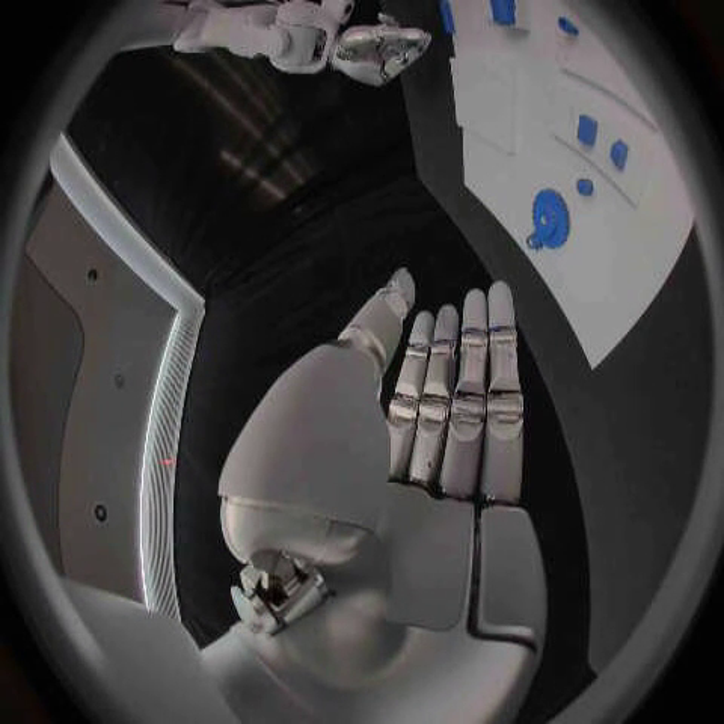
(1) Calculate the distance from point (489,184) to point (243,299). I need it in millimetres. Number only.
Solution: 1388
(2) Point (237,293) or point (350,151), which one's closer?
Solution: point (350,151)
(3) Which has the lower depth value, point (270,223) or point (489,184)?
Solution: point (489,184)
